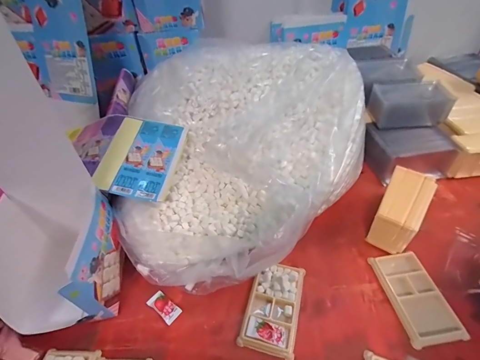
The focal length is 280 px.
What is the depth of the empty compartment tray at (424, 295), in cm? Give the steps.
Opposite edges: (367, 259), (469, 338)
Physical size ≈ 19.8 cm
Size in pixels = √((469 − 367)² + (338 − 259)²) = 129 px
Distance = focal length × physical size / size in pixels = 280 × 19.8 / 129 = 43.0 cm
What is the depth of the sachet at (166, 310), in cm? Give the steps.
Opposite edges: (152, 295), (176, 318)
Physical size ≈ 5.2 cm
Size in pixels = √((176 − 152)² + (318 − 295)²) = 33 px
Distance = focal length × physical size / size in pixels = 280 × 5.2 / 33 = 44.1 cm
